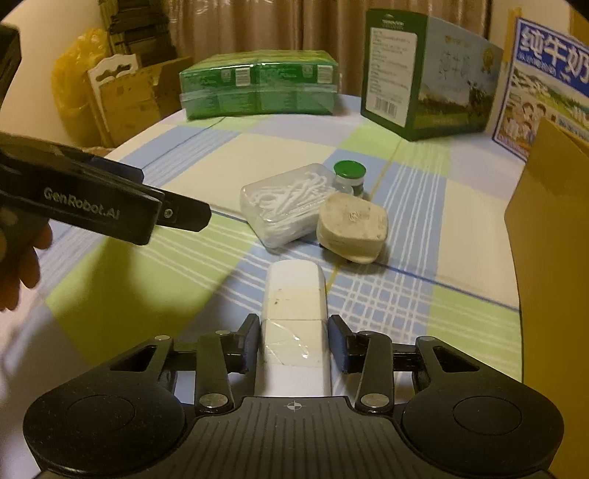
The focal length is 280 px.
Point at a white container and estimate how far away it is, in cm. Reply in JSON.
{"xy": [281, 205], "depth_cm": 21.4}
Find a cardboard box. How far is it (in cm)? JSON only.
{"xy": [430, 73], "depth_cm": 29.0}
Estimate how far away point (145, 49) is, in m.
1.185
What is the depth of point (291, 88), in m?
0.391
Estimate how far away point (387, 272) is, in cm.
20.0
